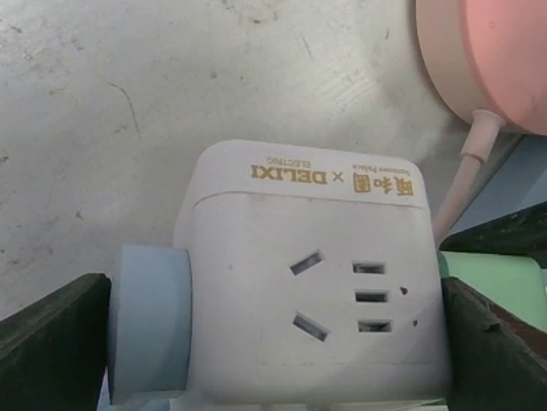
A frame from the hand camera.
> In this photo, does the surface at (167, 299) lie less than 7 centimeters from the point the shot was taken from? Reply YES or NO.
NO
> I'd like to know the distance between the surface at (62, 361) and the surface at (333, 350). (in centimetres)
5.4
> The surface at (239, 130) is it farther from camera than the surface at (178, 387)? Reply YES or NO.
YES
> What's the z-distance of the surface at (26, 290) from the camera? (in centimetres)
19.0
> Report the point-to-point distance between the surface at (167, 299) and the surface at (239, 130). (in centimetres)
10.3
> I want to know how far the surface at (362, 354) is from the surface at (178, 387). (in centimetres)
3.8
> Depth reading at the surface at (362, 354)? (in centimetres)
11.9
